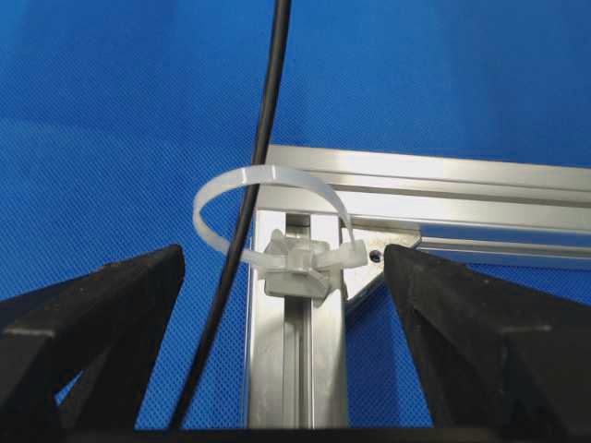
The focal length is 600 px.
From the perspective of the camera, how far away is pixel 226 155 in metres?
0.255

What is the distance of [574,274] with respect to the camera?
0.790 ft

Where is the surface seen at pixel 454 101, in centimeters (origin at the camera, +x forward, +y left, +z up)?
(28.6, -7.8, 6.1)

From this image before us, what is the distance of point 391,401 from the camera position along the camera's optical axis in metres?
0.206

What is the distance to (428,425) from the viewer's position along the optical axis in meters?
0.202

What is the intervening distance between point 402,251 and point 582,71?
0.712 ft

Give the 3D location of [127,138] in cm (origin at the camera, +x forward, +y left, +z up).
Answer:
(25.5, 6.9, 3.9)

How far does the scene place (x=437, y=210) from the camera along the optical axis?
211mm

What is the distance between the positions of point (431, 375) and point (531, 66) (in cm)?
22.9

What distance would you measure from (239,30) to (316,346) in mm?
182

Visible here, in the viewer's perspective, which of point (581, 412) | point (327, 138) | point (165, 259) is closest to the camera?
point (581, 412)

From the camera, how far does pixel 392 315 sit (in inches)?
8.73

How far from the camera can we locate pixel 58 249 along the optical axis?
224 millimetres

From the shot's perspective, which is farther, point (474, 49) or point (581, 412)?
point (474, 49)

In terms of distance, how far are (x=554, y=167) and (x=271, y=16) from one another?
0.527ft

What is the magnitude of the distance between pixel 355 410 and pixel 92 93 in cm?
17.6

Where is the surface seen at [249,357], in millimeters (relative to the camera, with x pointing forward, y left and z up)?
(180, 13, -38)

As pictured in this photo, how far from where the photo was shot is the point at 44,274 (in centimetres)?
21.8

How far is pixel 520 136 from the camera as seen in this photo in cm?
27.8

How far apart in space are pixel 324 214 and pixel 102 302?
10.6 centimetres

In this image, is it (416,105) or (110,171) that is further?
(416,105)

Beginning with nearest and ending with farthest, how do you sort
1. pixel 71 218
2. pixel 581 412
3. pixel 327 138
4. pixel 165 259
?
pixel 581 412, pixel 165 259, pixel 71 218, pixel 327 138

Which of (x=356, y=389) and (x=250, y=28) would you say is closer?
(x=356, y=389)
